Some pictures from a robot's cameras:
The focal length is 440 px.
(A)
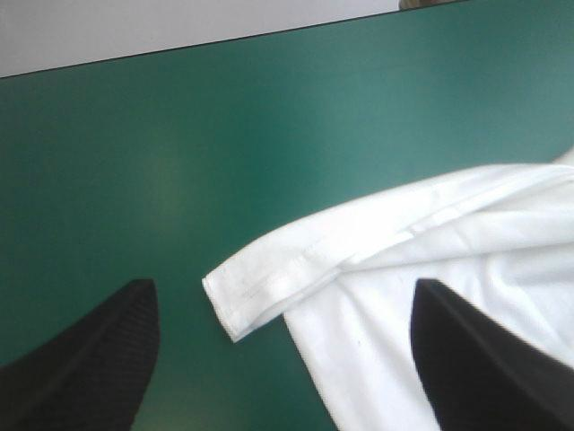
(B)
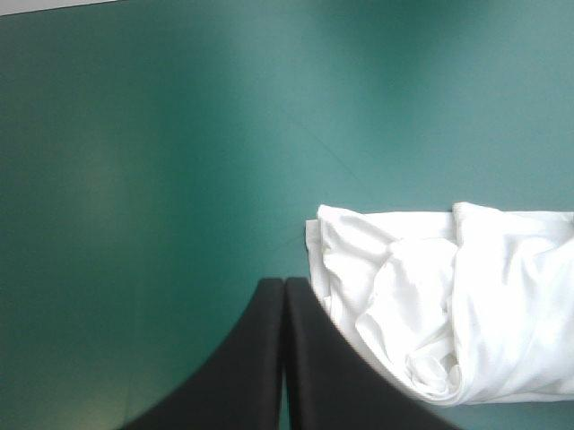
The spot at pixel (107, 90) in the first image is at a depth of 410 millimetres.
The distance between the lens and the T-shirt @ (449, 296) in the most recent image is 394 millimetres.
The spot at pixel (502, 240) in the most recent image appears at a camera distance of 413 millimetres.
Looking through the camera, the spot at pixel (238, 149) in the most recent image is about 469 millimetres away.
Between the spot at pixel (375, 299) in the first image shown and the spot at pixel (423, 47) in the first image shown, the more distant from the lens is the spot at pixel (423, 47) in the first image shown.
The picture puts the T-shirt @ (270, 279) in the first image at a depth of 313 millimetres.
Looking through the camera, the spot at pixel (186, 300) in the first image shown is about 326 millimetres away.
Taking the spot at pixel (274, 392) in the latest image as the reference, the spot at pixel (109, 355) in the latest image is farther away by 323 millimetres.
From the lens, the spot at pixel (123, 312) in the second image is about 406 millimetres away.
